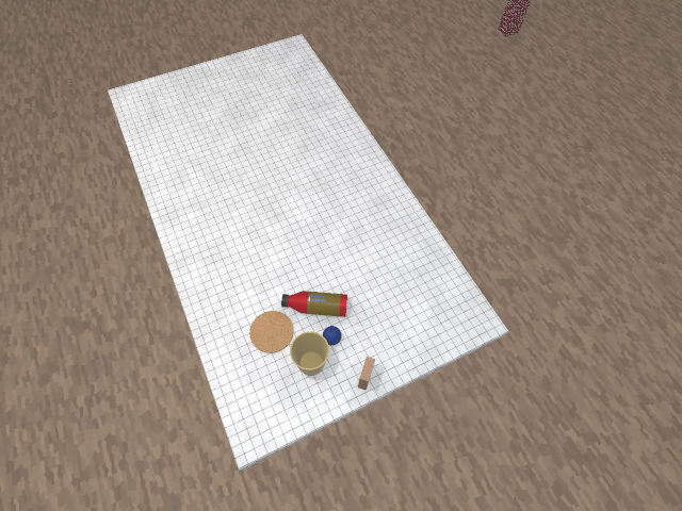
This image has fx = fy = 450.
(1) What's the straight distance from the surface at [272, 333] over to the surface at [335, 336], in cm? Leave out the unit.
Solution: 15
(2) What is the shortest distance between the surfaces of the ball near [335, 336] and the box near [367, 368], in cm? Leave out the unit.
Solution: 7
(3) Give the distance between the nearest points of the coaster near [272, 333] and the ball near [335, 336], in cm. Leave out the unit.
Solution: 7
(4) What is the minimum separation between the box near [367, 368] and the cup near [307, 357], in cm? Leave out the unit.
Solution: 7
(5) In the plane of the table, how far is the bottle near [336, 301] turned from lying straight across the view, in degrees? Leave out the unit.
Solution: 5
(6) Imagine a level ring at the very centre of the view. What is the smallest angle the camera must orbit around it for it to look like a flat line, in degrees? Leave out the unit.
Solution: 61
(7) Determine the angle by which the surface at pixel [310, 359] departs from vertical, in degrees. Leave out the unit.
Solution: 89
